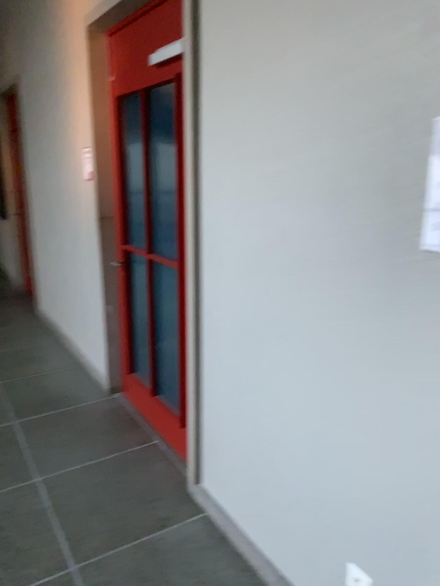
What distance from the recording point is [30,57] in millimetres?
4383

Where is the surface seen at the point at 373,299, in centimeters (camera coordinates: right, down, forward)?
(43, 4, 134)

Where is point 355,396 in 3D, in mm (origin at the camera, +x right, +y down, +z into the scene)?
(408, 329, 1450)

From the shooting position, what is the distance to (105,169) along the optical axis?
3275 millimetres

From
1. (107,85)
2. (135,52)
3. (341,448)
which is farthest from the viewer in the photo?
(107,85)

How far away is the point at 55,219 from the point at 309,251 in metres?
3.64

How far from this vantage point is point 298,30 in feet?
4.79

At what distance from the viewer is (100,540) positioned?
2.10 meters

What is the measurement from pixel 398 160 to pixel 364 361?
57 centimetres

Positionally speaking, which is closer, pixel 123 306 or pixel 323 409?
pixel 323 409

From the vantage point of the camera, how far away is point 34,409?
3.20 m

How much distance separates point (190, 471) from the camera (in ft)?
8.02

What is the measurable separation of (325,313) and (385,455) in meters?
0.44

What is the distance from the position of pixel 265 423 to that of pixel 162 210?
1425 millimetres

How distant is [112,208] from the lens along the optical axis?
332 centimetres

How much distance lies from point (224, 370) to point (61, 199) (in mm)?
2882

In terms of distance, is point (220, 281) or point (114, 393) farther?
point (114, 393)

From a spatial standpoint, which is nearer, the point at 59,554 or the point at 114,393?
the point at 59,554

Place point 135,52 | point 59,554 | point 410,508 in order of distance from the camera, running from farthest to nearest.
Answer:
point 135,52 > point 59,554 > point 410,508

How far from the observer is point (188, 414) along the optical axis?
2355 mm

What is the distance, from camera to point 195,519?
2.22 m

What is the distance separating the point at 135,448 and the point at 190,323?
0.98 m

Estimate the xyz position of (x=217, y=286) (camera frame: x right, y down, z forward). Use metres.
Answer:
(-0.01, 0.00, 2.07)
